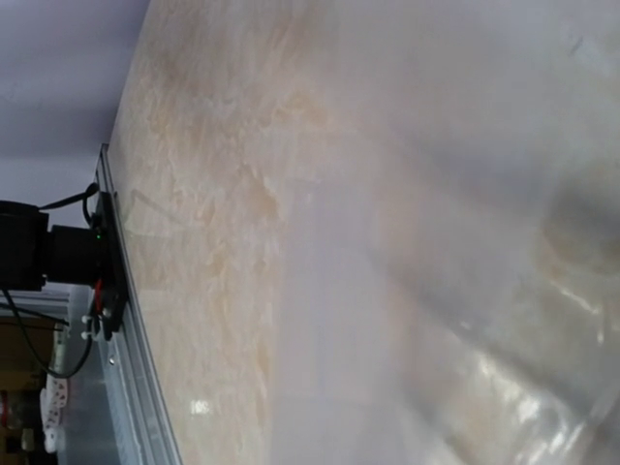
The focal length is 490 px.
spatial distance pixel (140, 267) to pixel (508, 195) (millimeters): 358
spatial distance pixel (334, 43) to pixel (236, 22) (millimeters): 125
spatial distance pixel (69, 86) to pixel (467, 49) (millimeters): 594
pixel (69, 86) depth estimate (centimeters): 59.7
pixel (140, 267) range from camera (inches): 16.6
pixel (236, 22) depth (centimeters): 30.3
